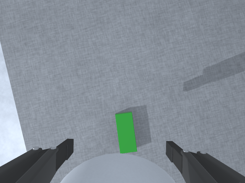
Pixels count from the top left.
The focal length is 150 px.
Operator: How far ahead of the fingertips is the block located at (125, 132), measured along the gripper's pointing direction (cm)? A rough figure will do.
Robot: 9
